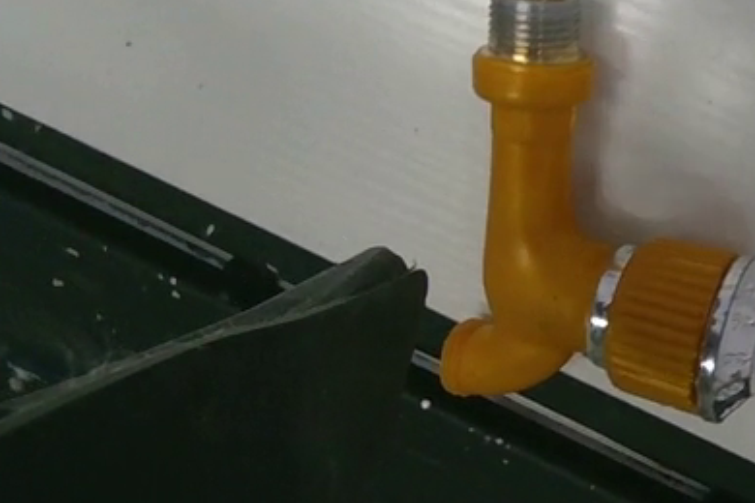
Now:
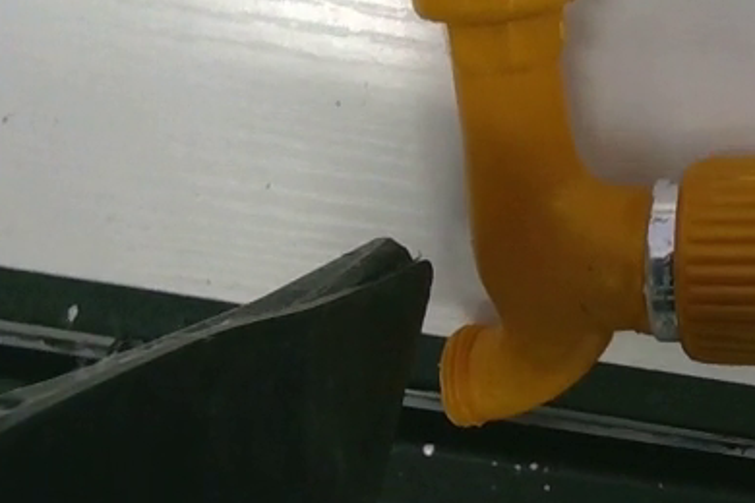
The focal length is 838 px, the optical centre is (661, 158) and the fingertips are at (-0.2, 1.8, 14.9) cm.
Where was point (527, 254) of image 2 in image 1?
[516, 273]
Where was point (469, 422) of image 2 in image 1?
[456, 392]
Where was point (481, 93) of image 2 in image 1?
[504, 154]
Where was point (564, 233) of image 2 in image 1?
[543, 266]
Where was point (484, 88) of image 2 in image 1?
[507, 151]
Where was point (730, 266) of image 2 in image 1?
[649, 323]
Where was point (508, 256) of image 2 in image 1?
[502, 270]
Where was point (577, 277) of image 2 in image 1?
[545, 301]
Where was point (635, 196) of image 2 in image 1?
[601, 253]
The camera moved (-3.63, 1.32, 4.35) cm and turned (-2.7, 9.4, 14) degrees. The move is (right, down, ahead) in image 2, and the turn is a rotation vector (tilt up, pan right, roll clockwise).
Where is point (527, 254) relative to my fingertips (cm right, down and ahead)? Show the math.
In image 1: (516, 273)
Lens distortion: small
Without the rotation = (516, 273) rotated by (2.7, -9.4, -14) degrees = (401, 287)
Shift in x = 401 − 527 = -126 px
Pixels from centre = 401 − 661 = -260 px
Depth = (focal length × move right − pixels from centre × move ahead) / shift = (838 × (-3.63) − (-260) × 4.35) / (-126) = (-3041.94 − (-1131)) / (-126) = -1910.94 / (-126) = 15.2 cm
Right of the camera = (x − centre x) × depth / focal length = (527 − 661) × 15.2 / 838 = -2.4 cm
Down from the camera = (y − centre y) × depth / focal length = (254 − 158) × 15.2 / 838 = 1.7 cm
From the fingertips = (right, down, depth) − fingertips = (-2.4, 1.7, 15.2) − (-0.2, 1.8, 14.9) = (-2.2, -0.1, 0.3) cm
Is that point where the fingertips would close? maybe
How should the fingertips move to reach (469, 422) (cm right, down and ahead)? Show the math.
In image 1: (456, 392)
Lens distortion: small
Without the rotation = (456, 392) rotated by (2.7, -9.4, -14) degrees = (370, 422)
Shift in x = 370 − 469 = -99 px
Pixels from centre = 370 − 661 = -291 px
Depth = (focal length × move right − pixels from centre × move ahead) / shift = (838 × (-3.63) − (-291) × 4.35) / (-99) = (-3041.94 − (-1265.85)) / (-99) = -1776.09 / (-99) = 17.9 cm
Right of the camera = (x − centre x) × depth / focal length = (469 − 661) × 17.9 / 838 = -4.1 cm
Down from the camera = (y − centre y) × depth / focal length = (422 − 158) × 17.9 / 838 = 5.6 cm
From the fingertips = (right, down, depth) − fingertips = (-4.1, 5.6, 17.9) − (-0.2, 1.8, 14.9) = (-3.9, 3.8, 3.0) cm
Is that point where the fingertips would close? no
